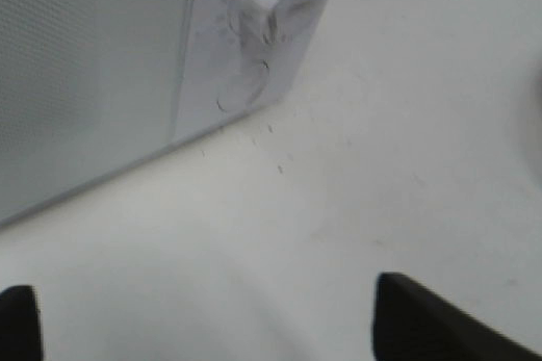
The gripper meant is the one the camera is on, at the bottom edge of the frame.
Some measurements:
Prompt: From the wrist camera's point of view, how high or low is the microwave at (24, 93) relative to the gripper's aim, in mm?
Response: 43 millimetres up

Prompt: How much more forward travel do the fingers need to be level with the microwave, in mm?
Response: 112 millimetres

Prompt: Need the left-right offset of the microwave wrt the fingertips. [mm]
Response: 73 millimetres left

